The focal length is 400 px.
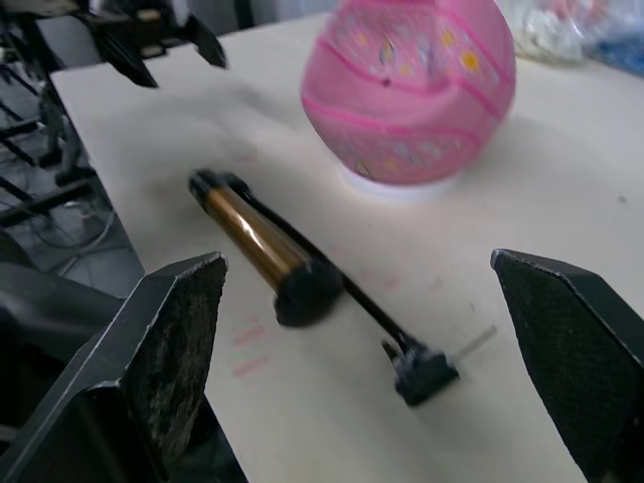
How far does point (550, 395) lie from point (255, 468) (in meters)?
0.149

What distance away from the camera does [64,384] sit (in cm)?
5.5

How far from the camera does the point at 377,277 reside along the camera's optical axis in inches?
10.58

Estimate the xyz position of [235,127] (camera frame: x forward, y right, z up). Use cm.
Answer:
(46.7, -10.2, 13.2)

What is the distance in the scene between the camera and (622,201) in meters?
0.316

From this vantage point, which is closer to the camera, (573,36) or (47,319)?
(47,319)

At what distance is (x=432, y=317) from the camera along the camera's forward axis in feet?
0.785

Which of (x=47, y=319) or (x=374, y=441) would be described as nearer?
(x=374, y=441)

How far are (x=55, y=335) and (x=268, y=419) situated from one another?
0.284m

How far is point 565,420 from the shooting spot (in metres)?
0.073

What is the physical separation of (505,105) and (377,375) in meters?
0.206

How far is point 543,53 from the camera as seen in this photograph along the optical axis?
0.568 metres

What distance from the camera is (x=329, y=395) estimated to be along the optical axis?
8.11 inches

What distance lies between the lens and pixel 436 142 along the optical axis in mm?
278

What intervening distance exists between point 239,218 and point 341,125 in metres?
0.106

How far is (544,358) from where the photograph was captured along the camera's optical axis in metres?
0.080

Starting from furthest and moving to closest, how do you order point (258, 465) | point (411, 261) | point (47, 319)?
point (47, 319) > point (411, 261) > point (258, 465)

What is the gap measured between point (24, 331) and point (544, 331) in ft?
1.359

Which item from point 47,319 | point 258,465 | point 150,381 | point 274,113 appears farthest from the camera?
point 274,113

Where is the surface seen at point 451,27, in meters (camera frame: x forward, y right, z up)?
(0.280, 0.093, 0.151)

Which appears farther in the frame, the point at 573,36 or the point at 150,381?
the point at 573,36

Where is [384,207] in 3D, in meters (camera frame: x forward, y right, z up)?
(0.329, 0.052, 0.026)

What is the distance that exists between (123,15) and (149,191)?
15.0 centimetres
